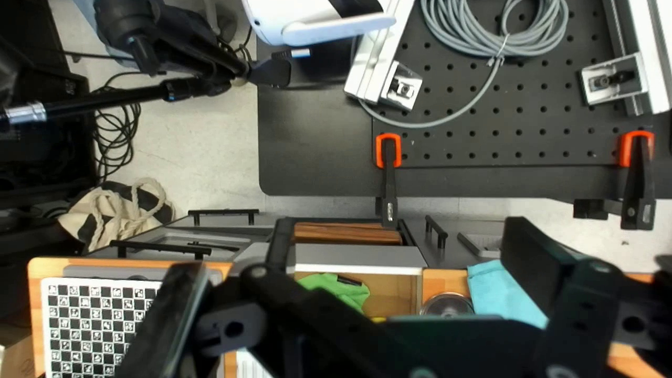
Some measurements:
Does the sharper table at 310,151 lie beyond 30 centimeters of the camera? Yep.
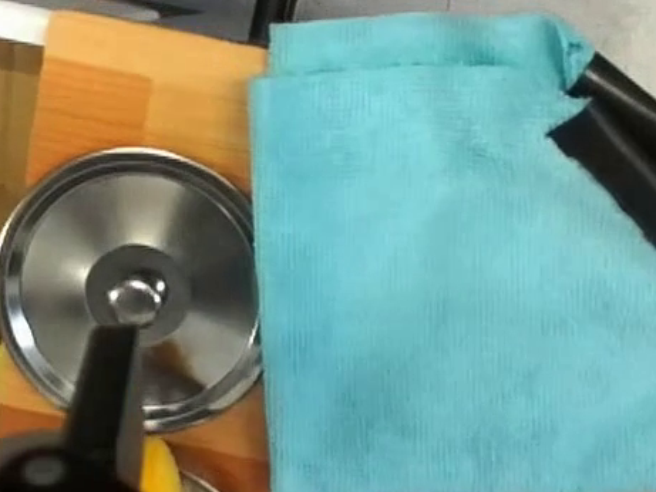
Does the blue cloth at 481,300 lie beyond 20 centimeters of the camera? Yep.
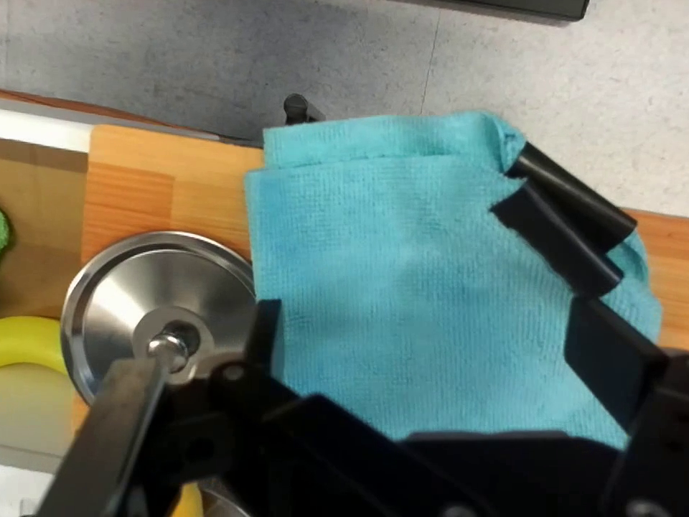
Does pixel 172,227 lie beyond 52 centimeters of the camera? Nope.
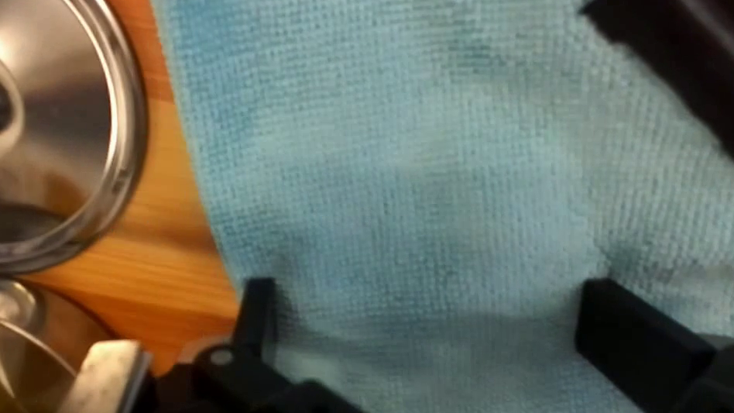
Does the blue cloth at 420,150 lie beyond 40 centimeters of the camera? Nope.
